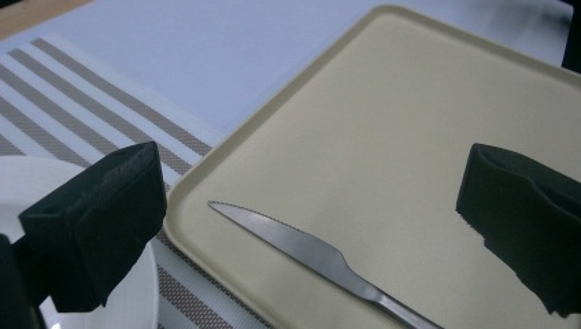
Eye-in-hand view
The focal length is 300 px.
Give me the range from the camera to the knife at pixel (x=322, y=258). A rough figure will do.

8 in

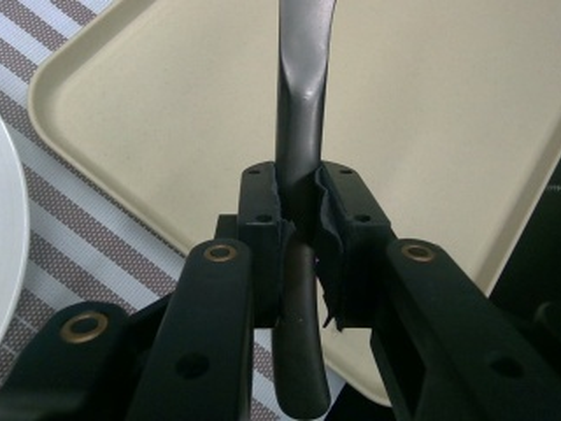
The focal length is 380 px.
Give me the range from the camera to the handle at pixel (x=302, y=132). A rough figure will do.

4 in

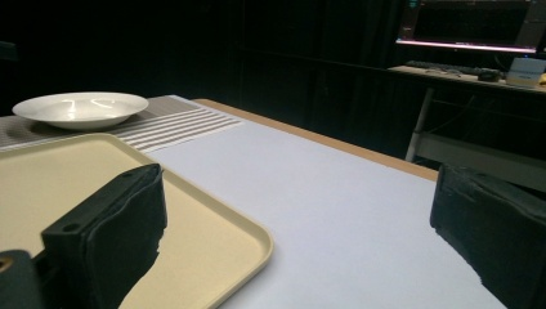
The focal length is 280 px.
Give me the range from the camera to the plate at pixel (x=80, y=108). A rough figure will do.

22 in

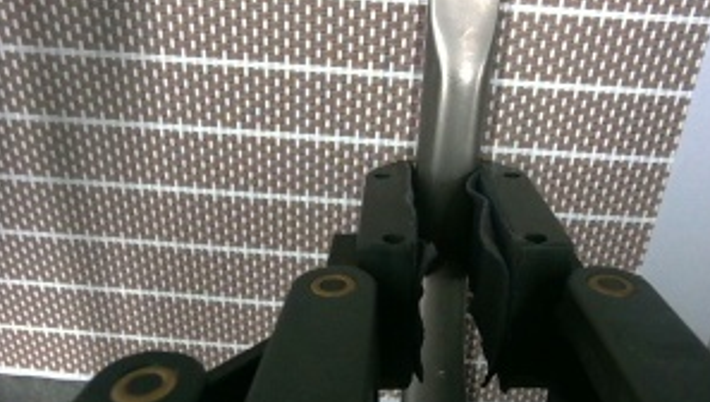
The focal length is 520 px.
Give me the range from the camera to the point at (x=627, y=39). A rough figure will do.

4 in

